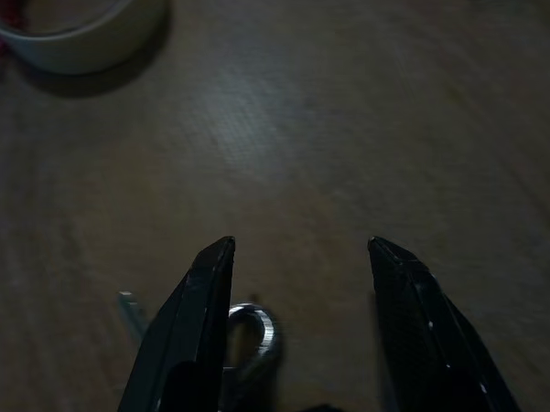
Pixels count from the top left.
Need depth of pixel (66, 113) from the camera. (in centimeters) Answer in JSON.
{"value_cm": 17.3}
Depth estimate for pixel (128, 174), please. (in centimeters) Answer in JSON.
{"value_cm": 16.2}
Figure out whether pixel (264, 57) or pixel (210, 283) is nearer the camera. Answer in JSON.
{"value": "pixel (210, 283)"}
Give me the range from the camera to pixel (301, 121). (in centimeters) Answer in JSON.
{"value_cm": 16.4}
30 cm: is pixel (24, 246) farther than that from the camera? Answer in JSON.
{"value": false}
How far off is pixel (150, 164) from whoever took this picture? (in centimeters) Answer in JSON.
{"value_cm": 16.3}
distance from pixel (150, 164) to pixel (128, 174)? (in centimeters) Answer in JSON.
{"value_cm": 1.0}
